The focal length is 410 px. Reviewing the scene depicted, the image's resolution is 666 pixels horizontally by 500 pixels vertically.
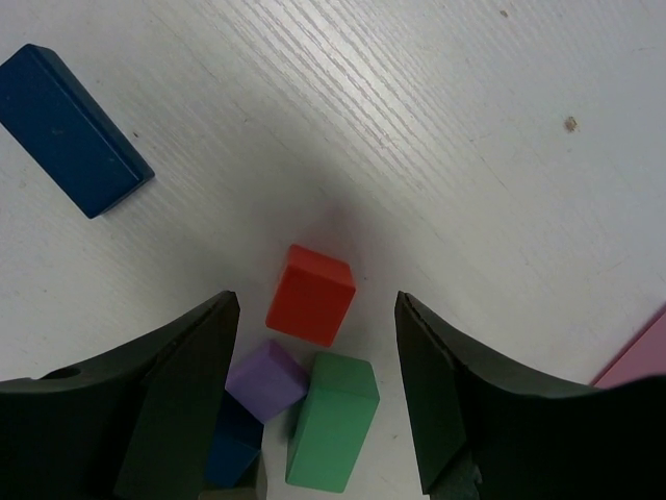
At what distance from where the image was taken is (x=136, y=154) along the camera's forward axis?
0.168 m

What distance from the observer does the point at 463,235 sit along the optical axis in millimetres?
191

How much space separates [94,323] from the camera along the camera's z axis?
19.5cm

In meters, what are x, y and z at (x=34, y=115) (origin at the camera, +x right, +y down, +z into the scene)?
(-0.112, -0.053, 0.152)

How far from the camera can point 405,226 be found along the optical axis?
7.41 inches

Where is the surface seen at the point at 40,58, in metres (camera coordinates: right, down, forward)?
(-0.107, -0.072, 0.147)

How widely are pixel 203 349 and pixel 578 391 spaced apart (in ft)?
0.288

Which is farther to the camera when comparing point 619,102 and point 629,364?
point 629,364

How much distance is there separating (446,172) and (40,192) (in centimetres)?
17.8

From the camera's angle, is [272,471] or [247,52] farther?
[272,471]

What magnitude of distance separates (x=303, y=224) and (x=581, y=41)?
0.139 meters

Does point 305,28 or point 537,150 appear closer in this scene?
point 305,28

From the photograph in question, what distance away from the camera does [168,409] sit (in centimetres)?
8.8

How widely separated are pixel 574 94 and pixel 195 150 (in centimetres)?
16.4

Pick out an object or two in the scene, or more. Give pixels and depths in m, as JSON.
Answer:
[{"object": "red block", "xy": [310, 295], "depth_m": 0.165}, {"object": "purple block", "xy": [267, 380], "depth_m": 0.194}, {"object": "green block", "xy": [333, 420], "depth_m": 0.185}]

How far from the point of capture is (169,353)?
89 millimetres

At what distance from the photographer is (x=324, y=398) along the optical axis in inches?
7.16

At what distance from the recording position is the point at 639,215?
7.60 inches
